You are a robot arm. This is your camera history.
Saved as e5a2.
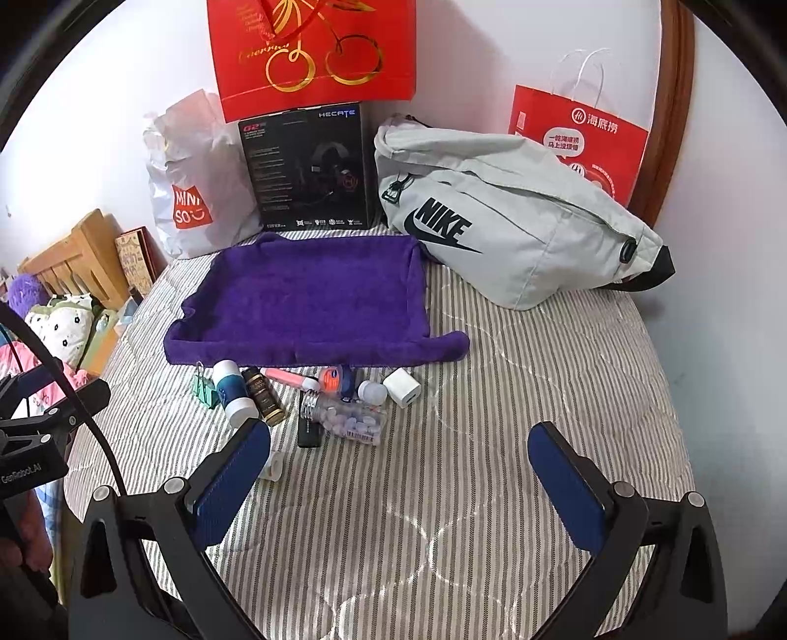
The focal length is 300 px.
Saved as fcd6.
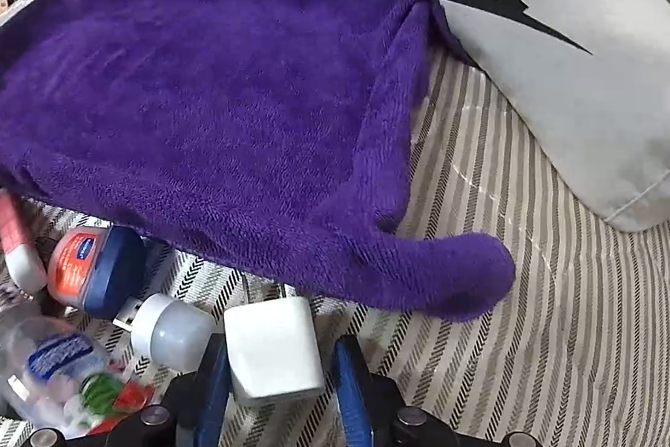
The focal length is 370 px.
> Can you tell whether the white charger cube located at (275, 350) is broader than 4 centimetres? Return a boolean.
False
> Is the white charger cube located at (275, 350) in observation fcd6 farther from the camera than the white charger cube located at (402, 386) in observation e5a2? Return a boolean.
False
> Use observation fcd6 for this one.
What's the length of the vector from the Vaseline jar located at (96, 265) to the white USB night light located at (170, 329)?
Around 3.9 centimetres.
